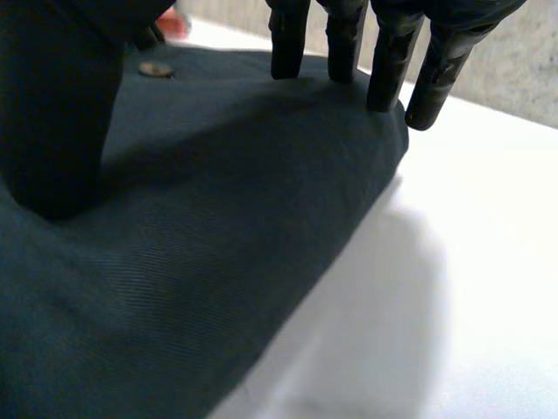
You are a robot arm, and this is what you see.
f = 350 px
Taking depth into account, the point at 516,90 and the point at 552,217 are 0.317 m apart.
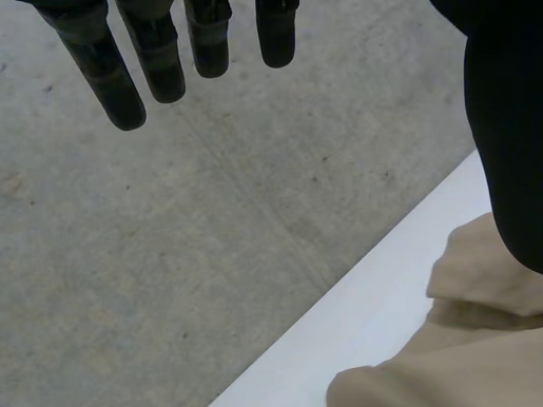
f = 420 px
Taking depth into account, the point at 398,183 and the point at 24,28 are 0.614 m apart.
